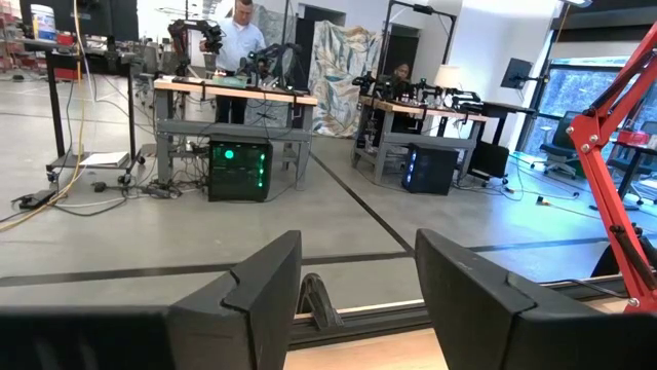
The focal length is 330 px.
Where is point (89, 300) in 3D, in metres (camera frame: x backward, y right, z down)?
(-1.430, -1.049, 0.489)

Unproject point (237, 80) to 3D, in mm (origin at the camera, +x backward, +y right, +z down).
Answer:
(-2404, -678, -778)

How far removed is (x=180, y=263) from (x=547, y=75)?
15.688 ft

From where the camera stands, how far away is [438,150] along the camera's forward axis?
3165mm

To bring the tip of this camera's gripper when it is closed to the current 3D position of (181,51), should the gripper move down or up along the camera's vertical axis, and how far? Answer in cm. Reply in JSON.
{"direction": "up", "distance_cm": 94.0}

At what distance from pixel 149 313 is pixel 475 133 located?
3.771 m

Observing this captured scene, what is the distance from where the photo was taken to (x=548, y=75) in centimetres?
430.4

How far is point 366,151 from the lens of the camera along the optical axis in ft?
12.861

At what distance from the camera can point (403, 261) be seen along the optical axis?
209.2 cm

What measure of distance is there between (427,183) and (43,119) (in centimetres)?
437.4

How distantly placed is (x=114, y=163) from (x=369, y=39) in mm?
4084

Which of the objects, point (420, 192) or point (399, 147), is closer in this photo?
point (420, 192)

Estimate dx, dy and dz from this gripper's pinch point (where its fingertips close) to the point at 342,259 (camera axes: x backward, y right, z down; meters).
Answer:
(-1.908, 0.058, 0.413)

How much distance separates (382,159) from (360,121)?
80.6 cm

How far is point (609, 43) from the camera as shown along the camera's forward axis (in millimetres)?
3843

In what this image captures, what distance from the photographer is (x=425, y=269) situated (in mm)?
95

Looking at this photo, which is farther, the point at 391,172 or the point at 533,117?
the point at 533,117

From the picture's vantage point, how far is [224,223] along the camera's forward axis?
2.254 m

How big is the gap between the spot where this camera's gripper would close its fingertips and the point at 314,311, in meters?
0.235

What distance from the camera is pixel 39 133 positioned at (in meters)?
3.389

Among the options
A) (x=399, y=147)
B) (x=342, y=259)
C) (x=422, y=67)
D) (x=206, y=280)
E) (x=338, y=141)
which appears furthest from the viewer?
(x=338, y=141)

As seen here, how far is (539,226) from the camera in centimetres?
297.3

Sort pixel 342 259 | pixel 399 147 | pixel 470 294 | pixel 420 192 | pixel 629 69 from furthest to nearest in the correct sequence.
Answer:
pixel 399 147 > pixel 420 192 > pixel 342 259 > pixel 629 69 > pixel 470 294

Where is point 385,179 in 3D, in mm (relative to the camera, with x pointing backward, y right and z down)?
(-3697, 602, -97)

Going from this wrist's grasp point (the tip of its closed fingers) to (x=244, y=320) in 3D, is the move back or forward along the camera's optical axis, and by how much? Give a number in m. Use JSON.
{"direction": "back", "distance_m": 0.051}

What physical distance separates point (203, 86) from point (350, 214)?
4.640 ft

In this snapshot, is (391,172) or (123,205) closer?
(123,205)
